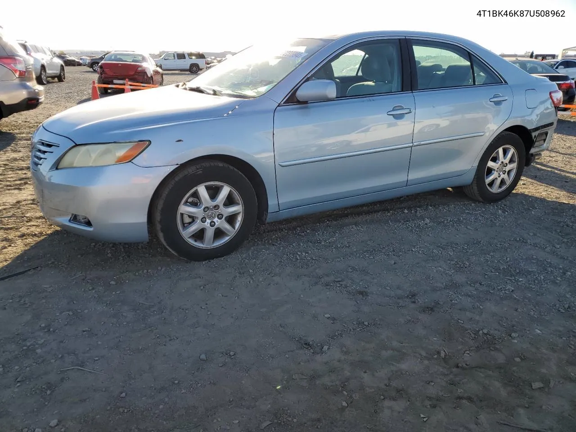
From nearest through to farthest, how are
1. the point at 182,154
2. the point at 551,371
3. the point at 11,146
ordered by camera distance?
the point at 551,371, the point at 182,154, the point at 11,146

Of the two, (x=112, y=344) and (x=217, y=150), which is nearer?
(x=112, y=344)

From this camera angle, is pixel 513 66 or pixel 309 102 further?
pixel 513 66

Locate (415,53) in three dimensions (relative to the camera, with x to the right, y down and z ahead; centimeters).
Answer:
(113, -144, 446)

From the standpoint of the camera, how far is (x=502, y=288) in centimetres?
343

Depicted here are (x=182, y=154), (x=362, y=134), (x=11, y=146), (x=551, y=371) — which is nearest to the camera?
(x=551, y=371)

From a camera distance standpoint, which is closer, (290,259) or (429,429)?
(429,429)

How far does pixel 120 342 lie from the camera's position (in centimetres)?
274

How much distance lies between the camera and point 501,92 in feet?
15.9

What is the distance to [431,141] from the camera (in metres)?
4.47

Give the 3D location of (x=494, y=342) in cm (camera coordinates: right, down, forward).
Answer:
(115, 70, 280)

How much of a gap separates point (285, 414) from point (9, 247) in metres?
2.77

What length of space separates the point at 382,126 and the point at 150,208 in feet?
6.46

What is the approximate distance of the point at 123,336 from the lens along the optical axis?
279 centimetres

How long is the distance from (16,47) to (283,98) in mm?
6745

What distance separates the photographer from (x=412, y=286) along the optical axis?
341 centimetres

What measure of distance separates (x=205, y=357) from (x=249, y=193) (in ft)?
4.69

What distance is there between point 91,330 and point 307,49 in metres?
2.70

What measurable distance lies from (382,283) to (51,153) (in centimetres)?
245

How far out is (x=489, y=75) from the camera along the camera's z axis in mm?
4871

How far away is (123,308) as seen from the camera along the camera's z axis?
308 centimetres

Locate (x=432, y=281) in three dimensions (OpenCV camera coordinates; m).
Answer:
(1.00, 0.45, 3.50)

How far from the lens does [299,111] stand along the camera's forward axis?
3807 mm
